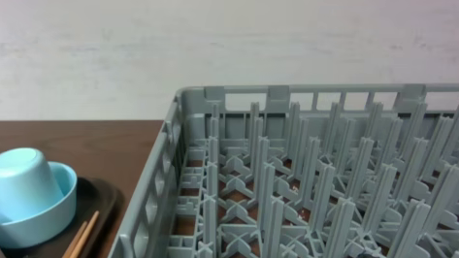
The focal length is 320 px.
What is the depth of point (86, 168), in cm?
47.1
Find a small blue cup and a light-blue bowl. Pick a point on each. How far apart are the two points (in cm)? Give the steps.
Small blue cup: at (25, 191), depth ≈ 31.0 cm
Light-blue bowl: at (19, 234), depth ≈ 32.1 cm
Difference across the image ≈ 4.6 cm
Depth difference = 32.1 − 31.0 = 1.1 cm
Distance = √(difference across the image² + depth difference²) = √(4.6² + 1.1²) = 4.7 cm
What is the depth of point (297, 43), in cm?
50.7
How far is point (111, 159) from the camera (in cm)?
48.7
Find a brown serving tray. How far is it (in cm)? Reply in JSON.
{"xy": [99, 196], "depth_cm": 39.8}
